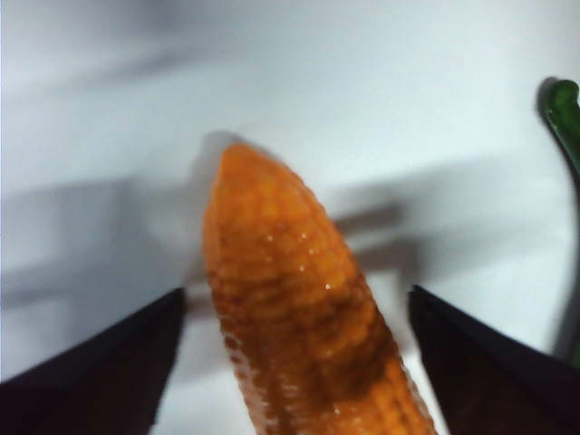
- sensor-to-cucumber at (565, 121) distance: 139 mm.
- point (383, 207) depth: 144 mm.
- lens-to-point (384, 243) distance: 145 mm.
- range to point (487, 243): 150 mm.
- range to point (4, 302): 131 mm.
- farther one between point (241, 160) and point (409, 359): Point (409, 359).
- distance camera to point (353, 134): 140 mm.
